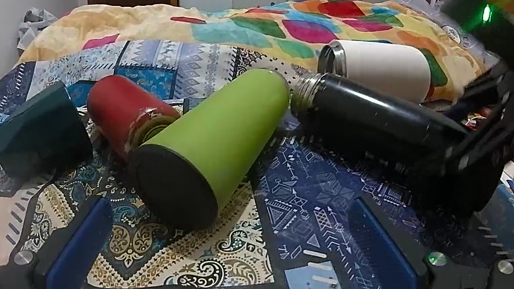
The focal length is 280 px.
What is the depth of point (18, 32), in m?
1.344
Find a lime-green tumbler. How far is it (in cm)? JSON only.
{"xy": [187, 172], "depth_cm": 14.8}
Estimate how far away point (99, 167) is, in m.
0.229
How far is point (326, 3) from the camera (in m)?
1.054
